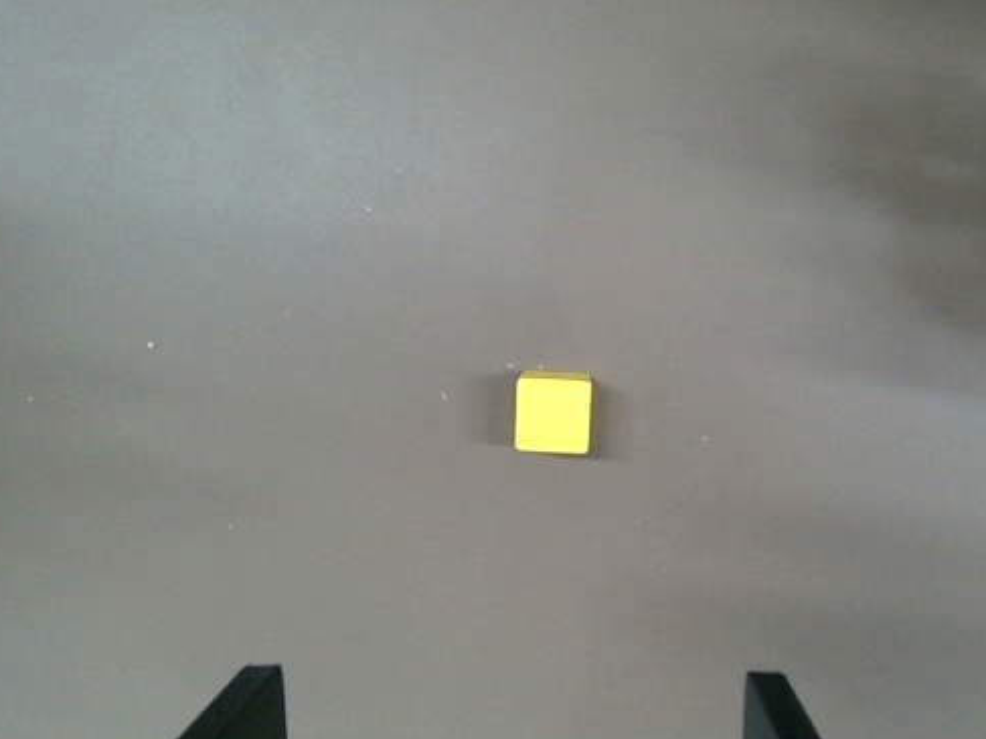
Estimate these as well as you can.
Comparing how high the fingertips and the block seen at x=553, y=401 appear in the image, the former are lower.
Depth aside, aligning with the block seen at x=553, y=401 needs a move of 0.1 centimetres right and 2.0 centimetres up.
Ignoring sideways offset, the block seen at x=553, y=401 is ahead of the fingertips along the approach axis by 36.8 centimetres.
